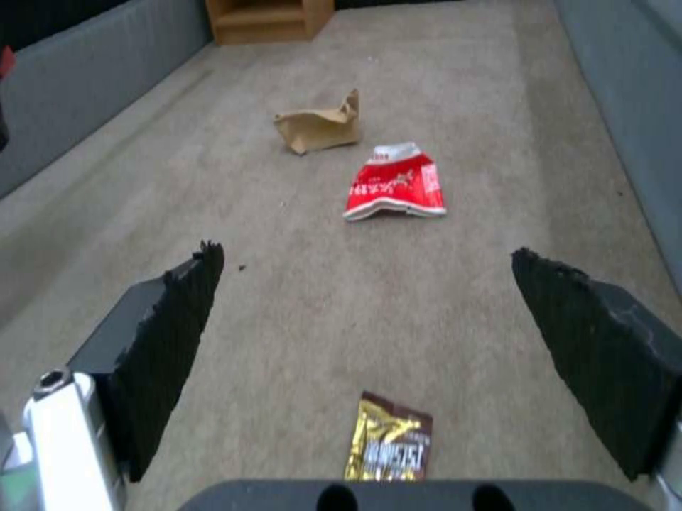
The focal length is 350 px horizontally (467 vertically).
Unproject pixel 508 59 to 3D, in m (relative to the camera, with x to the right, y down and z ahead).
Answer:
(0.436, -0.390, 0.903)

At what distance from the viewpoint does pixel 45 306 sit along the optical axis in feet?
1.764

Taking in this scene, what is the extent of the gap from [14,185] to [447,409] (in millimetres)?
991

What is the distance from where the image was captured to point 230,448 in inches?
14.33

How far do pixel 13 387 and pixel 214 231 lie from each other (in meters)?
0.304

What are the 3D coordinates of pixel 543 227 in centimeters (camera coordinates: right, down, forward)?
(29.6, -3.3, 50.7)

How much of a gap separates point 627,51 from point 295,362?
62.1 centimetres

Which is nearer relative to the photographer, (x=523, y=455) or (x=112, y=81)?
(x=523, y=455)

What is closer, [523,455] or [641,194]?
[523,455]

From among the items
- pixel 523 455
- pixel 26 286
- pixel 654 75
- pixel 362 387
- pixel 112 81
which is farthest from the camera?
pixel 112 81

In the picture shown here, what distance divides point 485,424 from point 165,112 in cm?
100.4

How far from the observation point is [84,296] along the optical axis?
541 millimetres

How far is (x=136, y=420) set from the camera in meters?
0.069

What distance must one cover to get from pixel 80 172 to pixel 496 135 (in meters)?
0.932

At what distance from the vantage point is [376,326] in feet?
1.433

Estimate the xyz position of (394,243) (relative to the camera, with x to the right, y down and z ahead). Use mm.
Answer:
(80, -16, 526)

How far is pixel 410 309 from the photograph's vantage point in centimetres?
44.7

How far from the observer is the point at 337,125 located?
707 mm

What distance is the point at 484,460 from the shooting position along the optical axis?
327 mm

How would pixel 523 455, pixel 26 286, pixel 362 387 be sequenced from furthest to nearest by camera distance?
pixel 26 286, pixel 362 387, pixel 523 455

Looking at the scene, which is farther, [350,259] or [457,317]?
[350,259]

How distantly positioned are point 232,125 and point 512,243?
26.65 inches

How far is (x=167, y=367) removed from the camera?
0.265 feet
